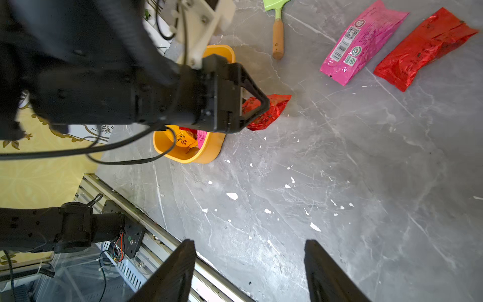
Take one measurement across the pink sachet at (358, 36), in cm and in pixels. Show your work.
True span ~ 6.0 cm
Opposite edges: (347, 27), (377, 52)
Apparent span = sqrt((377 - 347)**2 + (52 - 27)**2) = 39 px
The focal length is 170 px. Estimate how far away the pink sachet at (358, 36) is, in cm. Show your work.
Depth = focal length * true span / apparent span = 170 * 6.0 / 39 = 26.2 cm
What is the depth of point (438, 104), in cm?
23.3
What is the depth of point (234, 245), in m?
0.31
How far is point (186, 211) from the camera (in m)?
0.38
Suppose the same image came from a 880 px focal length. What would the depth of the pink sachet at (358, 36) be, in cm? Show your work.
Depth = focal length * true span / apparent span = 880 * 6.0 / 39 = 135.4 cm
